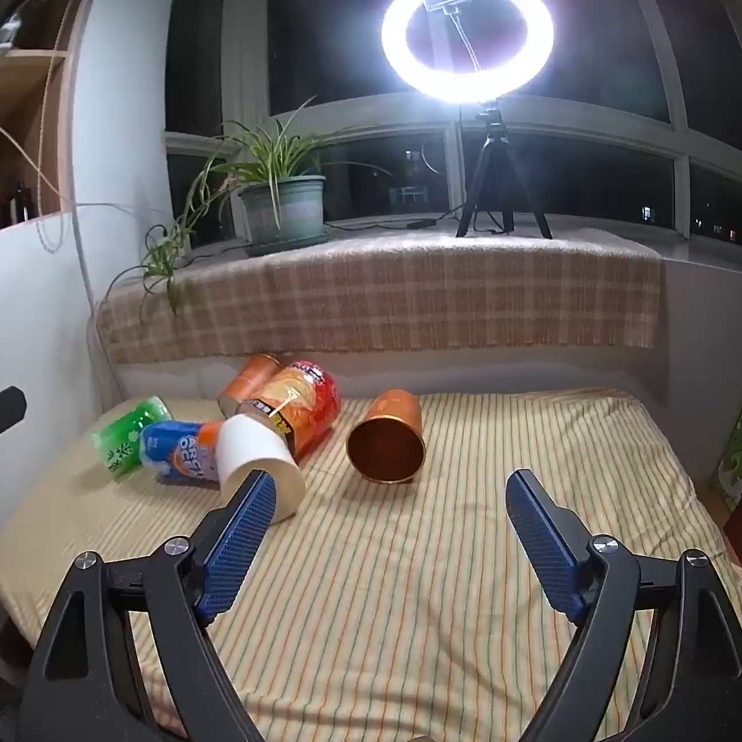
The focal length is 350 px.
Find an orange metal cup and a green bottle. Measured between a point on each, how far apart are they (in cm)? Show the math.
Orange metal cup: at (386, 449), depth: about 34.2 cm
Green bottle: at (117, 442), depth: about 32.8 cm
Offset in the image plane: about 33.0 cm
Depth offset = 34.2 - 32.8 = 1.4 cm
Distance = sqrt(offset in the image plane^2 + depth offset^2) = sqrt(33.0^2 + 1.4^2) = 33.0 cm
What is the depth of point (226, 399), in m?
0.409
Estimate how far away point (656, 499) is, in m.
0.243
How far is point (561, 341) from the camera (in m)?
0.412
